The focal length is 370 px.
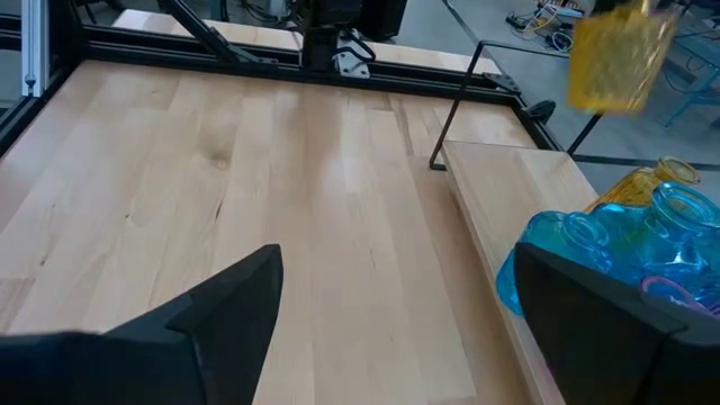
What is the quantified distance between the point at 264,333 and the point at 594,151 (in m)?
2.651

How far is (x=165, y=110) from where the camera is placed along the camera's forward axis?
49.4 cm

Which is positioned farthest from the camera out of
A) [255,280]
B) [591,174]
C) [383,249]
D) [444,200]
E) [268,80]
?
[591,174]

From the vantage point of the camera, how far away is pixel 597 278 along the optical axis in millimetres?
82

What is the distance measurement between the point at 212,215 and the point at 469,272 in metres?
0.287

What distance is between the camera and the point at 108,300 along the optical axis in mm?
311

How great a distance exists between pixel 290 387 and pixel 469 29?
11.287ft

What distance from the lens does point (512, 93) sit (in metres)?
0.683

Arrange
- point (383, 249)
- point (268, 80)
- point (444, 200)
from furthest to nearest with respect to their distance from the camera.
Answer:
point (268, 80)
point (444, 200)
point (383, 249)

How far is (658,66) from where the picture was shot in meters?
0.298

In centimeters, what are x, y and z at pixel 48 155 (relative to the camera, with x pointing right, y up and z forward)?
(-34.6, 5.3, 40.4)

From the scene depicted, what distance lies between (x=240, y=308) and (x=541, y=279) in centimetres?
7.2

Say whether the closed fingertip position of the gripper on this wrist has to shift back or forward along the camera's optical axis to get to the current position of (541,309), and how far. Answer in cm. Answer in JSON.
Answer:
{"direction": "back", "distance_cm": 1.8}

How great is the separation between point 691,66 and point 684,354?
3.781 meters

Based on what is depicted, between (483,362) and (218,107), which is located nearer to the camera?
(483,362)

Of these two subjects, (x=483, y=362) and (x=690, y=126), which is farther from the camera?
(x=690, y=126)

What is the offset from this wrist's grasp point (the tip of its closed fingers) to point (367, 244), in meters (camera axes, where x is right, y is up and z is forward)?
(-0.003, -0.027, 0.296)

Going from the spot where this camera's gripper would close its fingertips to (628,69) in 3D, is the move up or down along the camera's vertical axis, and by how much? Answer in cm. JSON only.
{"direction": "up", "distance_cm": 12.8}

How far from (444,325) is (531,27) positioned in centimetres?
422.1

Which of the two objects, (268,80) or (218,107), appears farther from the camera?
(268,80)

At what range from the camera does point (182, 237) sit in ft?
1.202

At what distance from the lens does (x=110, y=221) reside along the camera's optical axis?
0.364 meters

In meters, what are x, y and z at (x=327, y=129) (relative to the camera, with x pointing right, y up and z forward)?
(-0.046, 0.106, 0.531)

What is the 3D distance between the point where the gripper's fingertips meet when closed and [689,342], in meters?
0.066

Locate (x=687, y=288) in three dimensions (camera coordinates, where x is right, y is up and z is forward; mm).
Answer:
(221, -58, 245)

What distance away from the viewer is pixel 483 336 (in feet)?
1.167

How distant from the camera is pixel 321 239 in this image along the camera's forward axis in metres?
0.398
